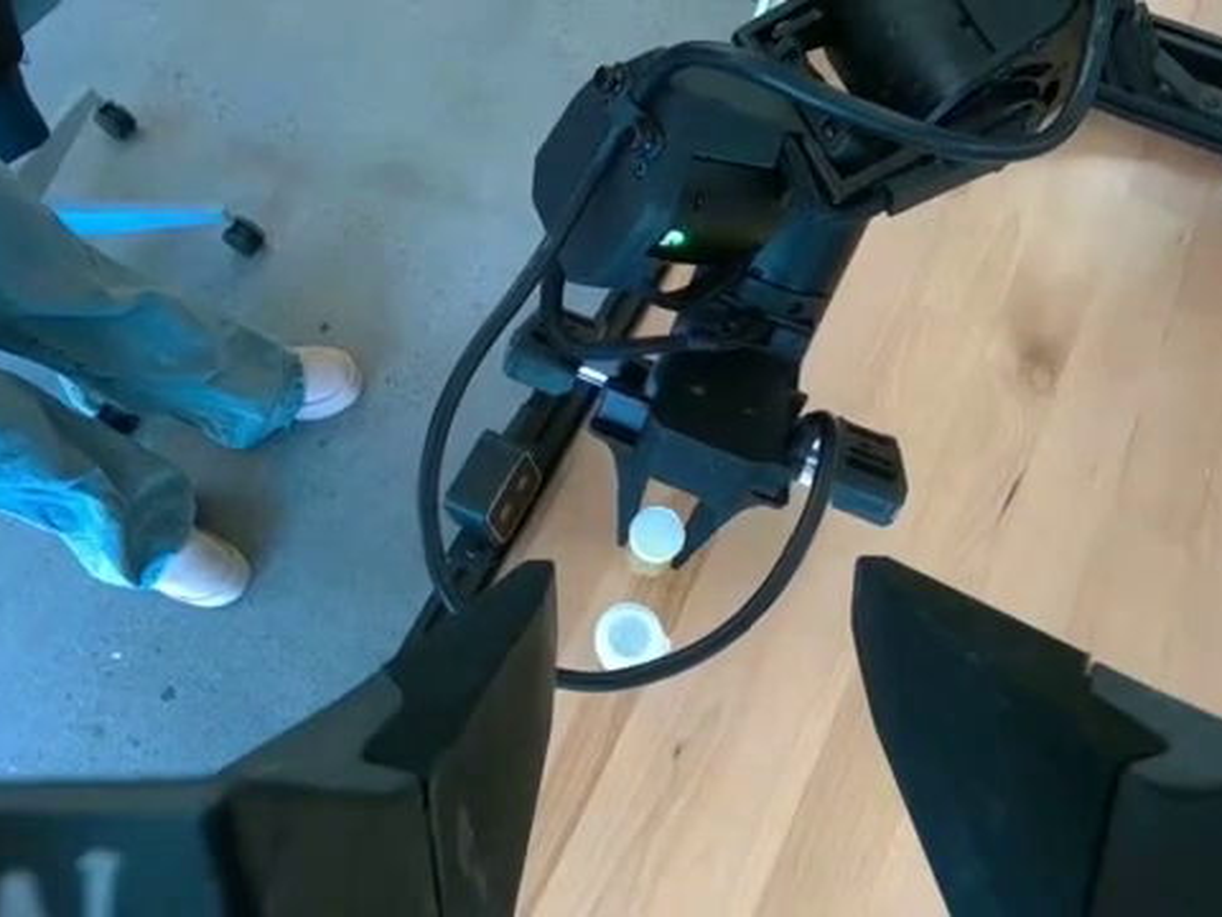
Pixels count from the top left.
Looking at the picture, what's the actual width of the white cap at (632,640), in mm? It's about 32 millimeters across.
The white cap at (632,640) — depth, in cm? Maybe 37.6 centimeters.
